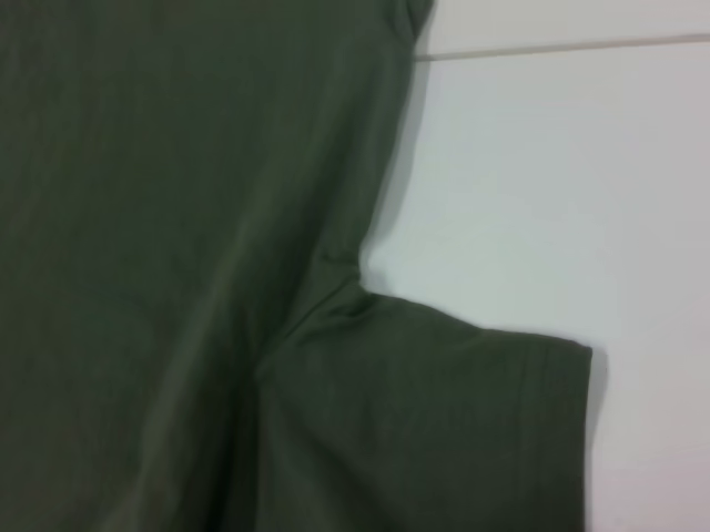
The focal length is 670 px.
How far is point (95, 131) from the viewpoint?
315mm

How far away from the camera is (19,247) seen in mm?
288

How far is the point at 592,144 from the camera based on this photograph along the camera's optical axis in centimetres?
27.2

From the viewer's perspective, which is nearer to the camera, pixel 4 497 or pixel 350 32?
pixel 4 497

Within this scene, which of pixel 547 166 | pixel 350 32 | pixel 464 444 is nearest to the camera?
pixel 464 444

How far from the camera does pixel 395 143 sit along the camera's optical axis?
0.945 feet

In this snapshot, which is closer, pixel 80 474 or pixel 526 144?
pixel 80 474

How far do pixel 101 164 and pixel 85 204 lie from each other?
21 mm

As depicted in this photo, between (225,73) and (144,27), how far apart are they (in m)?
0.06

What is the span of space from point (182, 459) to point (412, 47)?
0.20 m

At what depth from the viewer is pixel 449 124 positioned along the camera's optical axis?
0.29 m

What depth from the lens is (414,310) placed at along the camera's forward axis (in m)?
0.25

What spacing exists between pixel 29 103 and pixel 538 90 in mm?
241

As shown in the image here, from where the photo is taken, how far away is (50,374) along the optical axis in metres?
0.26

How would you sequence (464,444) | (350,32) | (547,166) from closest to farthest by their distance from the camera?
(464,444), (547,166), (350,32)

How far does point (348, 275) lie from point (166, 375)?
0.250ft

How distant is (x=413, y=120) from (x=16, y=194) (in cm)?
18.0

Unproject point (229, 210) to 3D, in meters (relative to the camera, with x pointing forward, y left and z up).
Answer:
(0.281, 0.056, 0.024)

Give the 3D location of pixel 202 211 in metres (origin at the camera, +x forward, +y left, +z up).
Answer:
(0.284, 0.067, 0.024)

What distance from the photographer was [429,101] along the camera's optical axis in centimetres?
29.6

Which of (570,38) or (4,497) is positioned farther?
(570,38)

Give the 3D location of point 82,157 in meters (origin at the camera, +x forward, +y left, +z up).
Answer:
(0.309, 0.127, 0.050)

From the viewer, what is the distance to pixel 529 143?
27.6cm
